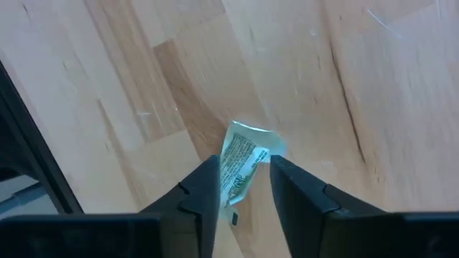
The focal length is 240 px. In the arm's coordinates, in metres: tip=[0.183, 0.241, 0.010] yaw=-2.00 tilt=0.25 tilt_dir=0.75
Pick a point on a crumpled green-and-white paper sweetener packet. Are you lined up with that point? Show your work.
Crumpled green-and-white paper sweetener packet: at (242, 161)
Going straight down, the gripper lands at: (255, 155)
Error right in the image ≈ -0.006 m
Error up in the image ≈ -0.004 m
Image right, in the arm's axes = (cos(yaw), sin(yaw)) = (cos(-2.00), sin(-2.00)) = (-0.416, -0.909)
Image up, in the arm's axes = (-sin(yaw), cos(yaw)) = (0.909, -0.416)
Move = error right · image right + error up · image up = -0.006 · (-0.416, -0.909) + (-0.004) · (0.909, -0.416) = (-0.001, 0.007) m
New position = tip + move = (0.183, 0.241) + (-0.001, 0.007) = (0.182, 0.248) m
Distance to move = √((-0.001)² + 0.007²) = 0.007 m
Lined up (within 0.02 m)? 0.007 < 0.02, so yes
